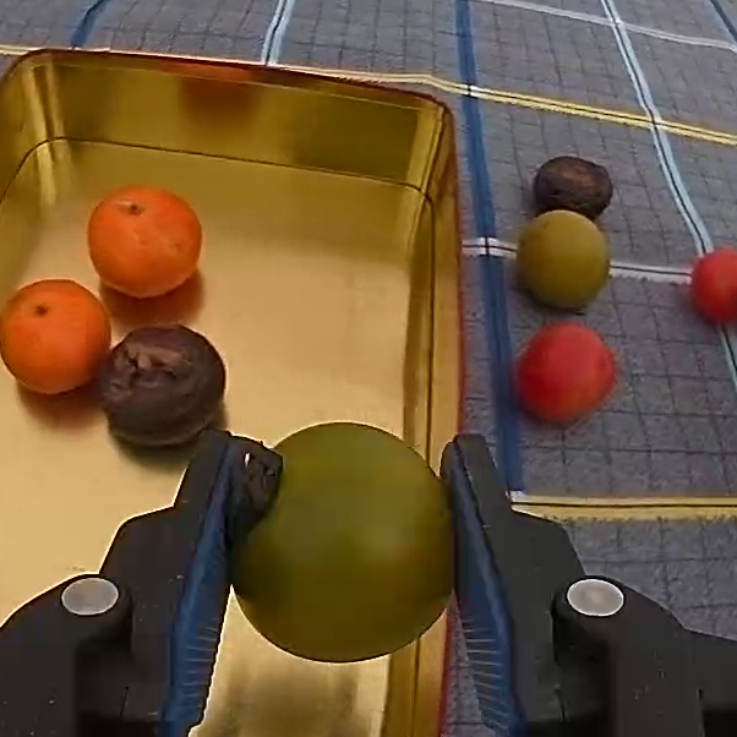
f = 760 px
Someone wants to drag the large green fruit seen at (345, 541) to the dark wrinkled fruit seen at (163, 383). Do they drag it right or left in the picture? -> left
Which way, closer to the camera or farther from it, must the gold-lined tin seen at (322, 151) be carried to arrive at the large green fruit seen at (345, 541)? -> closer
To head to the dark wrinkled fruit seen at (163, 383), should the gold-lined tin seen at (322, 151) move down or up in the image? -> down
Estimate the width of the dark wrinkled fruit seen at (163, 383): is it below 2 cm? (yes/no) -> no
is the gold-lined tin seen at (322, 151) left or right of the dark wrinkled fruit seen at (163, 383) in this picture? -> right
To end up at the large green fruit seen at (345, 541), does the dark wrinkled fruit seen at (163, 383) have to move farther from the camera or closer to it? -> closer
